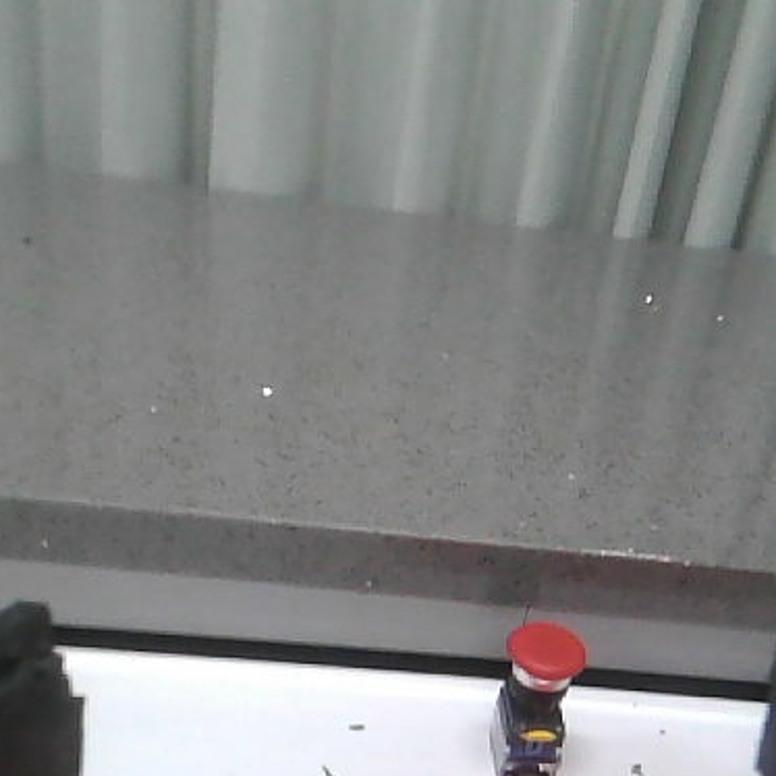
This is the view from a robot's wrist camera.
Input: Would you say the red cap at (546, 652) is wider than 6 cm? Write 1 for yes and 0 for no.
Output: 0
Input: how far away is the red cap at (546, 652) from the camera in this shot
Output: Approximately 49.3 cm.
